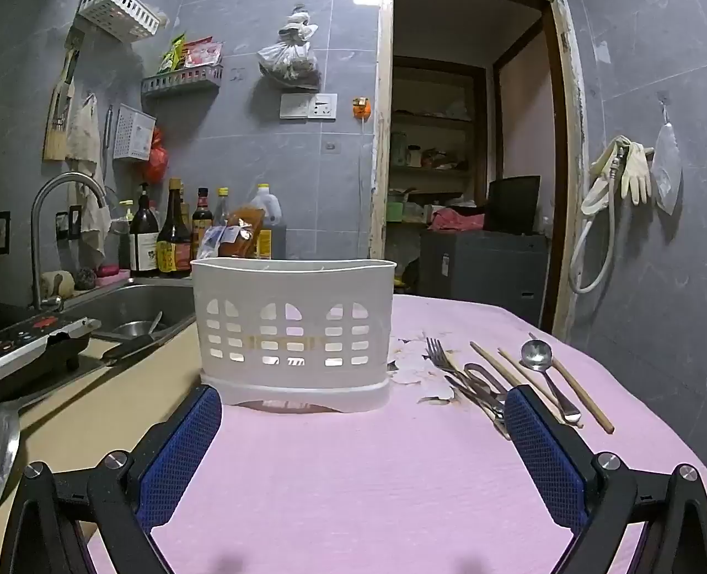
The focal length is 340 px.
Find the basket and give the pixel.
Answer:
[294, 328]

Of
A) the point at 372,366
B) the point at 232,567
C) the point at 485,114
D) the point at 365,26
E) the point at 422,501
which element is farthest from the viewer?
the point at 485,114

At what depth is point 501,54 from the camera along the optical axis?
5.545 feet

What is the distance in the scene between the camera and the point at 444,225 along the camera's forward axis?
197.0 cm

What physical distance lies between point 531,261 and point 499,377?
123.3 centimetres

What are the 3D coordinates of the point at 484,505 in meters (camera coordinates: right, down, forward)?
(0.081, 0.136, 0.167)

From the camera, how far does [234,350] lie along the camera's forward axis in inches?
10.86

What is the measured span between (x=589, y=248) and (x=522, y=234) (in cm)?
48.8

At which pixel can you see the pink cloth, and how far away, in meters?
(358, 471), 0.205 meters

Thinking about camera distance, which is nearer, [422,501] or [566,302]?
[422,501]

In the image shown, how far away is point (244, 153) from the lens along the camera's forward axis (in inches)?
36.81

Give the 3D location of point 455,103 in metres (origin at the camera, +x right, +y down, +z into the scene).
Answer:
(0.710, -1.293, 2.059)

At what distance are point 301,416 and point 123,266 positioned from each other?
842 mm

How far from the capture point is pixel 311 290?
26.4cm

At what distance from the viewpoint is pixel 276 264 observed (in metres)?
0.334

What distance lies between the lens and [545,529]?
0.449 feet

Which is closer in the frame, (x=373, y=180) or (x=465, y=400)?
(x=465, y=400)

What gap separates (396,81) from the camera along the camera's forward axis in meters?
2.066

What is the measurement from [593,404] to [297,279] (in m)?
0.310
